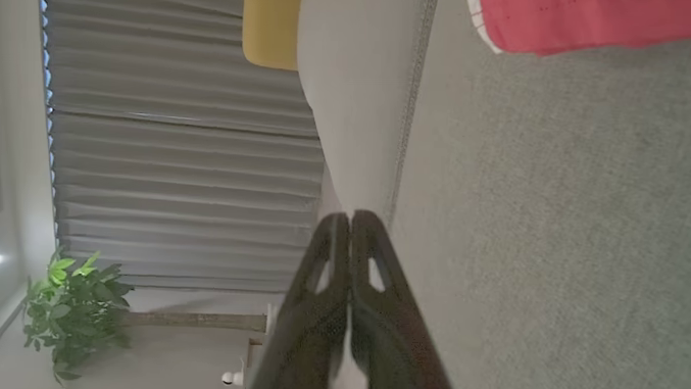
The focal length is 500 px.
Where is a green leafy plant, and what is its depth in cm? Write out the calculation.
Pixel: (79, 306)
Opposite edges: (72, 379), (81, 264)
Size in the image = √((81 - 72)² + (379 - 264)²) = 115 px
Real size ≈ 72.0 cm
Depth = focal length · real size / size in the image = 500 · 72.0 / 115 = 313.0 cm
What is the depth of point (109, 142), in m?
3.712
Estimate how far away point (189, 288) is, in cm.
416.7
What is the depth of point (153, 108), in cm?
366.8
